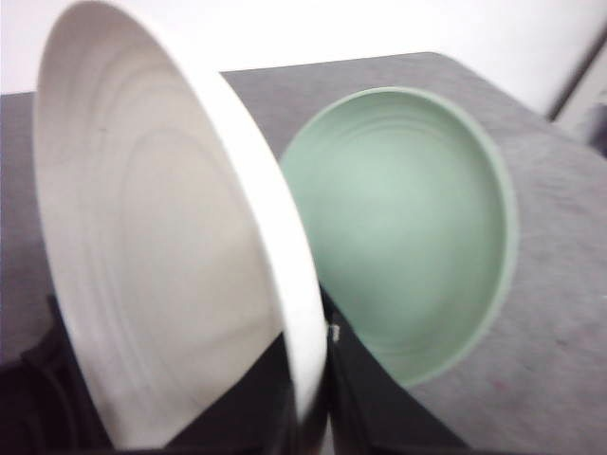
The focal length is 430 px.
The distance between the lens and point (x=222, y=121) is 0.100 meters.
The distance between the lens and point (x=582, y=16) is 1.055 meters.
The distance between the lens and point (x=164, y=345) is 0.214 meters.
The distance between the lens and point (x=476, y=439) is 0.323 meters.
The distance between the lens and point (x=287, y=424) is 0.086 meters.
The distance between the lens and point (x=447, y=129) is 0.279 meters.
